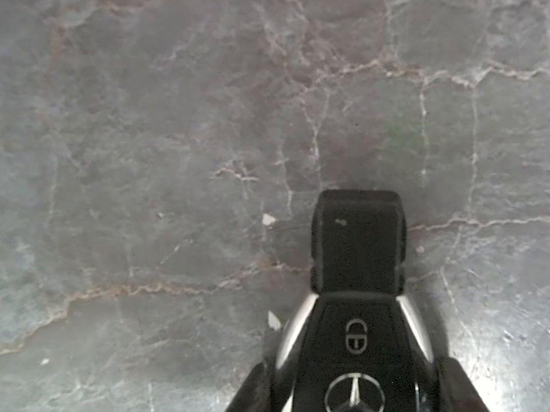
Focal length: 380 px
estimated depth of the spot at pixel (519, 323): 8 centimeters
estimated depth of the spot at pixel (259, 89): 8 centimeters
the spot at pixel (279, 204) or the spot at pixel (121, 398) farther away: the spot at pixel (121, 398)
